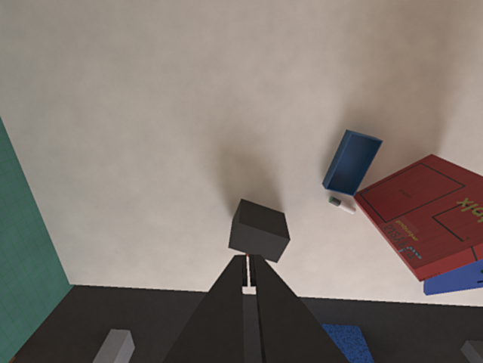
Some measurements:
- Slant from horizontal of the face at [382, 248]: 0 deg
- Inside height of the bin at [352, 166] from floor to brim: 1.7 cm
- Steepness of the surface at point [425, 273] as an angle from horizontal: 0 deg
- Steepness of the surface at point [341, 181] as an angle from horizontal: 0 deg
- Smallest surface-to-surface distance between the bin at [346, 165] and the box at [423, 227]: 0.8 cm
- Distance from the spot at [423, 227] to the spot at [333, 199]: 12.0 cm
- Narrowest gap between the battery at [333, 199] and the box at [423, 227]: 0.5 cm
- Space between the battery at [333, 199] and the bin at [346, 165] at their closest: 1.4 cm
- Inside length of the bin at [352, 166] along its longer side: 8.3 cm
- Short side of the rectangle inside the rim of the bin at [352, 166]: 4.1 cm
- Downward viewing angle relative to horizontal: 65 deg
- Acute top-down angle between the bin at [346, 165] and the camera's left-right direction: 76 deg
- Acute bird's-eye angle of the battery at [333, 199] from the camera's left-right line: 27 deg
